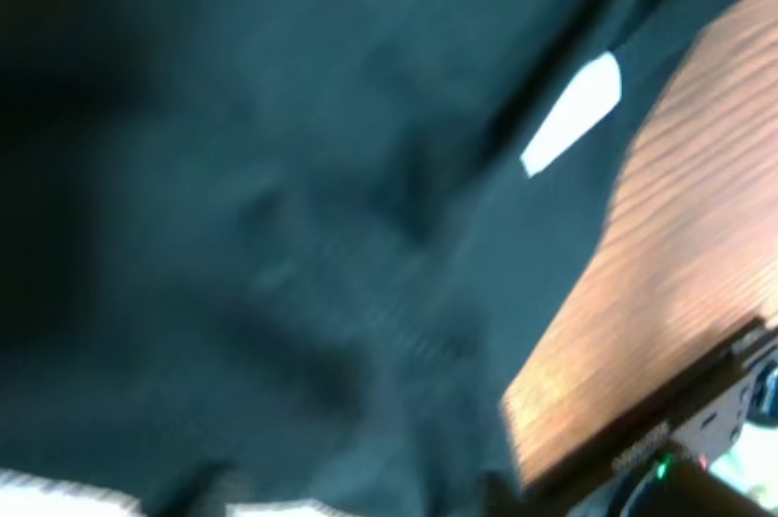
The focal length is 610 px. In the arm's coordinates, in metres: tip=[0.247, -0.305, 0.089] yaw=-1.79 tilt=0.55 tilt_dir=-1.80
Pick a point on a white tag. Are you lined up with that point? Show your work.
White tag: pixel (590, 97)
Where the gripper would land: (183, 272)
Gap right in the image ≈ 0.159 m
Gap up in the image ≈ 0.033 m
Image right, in the arm's axes = (cos(yaw), sin(yaw)) = (cos(-1.79), sin(-1.79)) = (-0.217, -0.976)
Image up, in the arm's axes = (-sin(yaw), cos(yaw)) = (0.976, -0.217)
Move = gap right × image right + gap up × image up = 0.159 × (-0.217, -0.976) + 0.033 × (0.976, -0.217) = (-0.002, -0.162) m
Goal = tip + move = (0.247, -0.305) + (-0.002, -0.162) = (0.245, -0.467) m
Distance to move = √((-0.002)² + (-0.162)²) = 0.162 m
Lined up (within 0.02 m)? 0.162 ≥ 0.02, so no
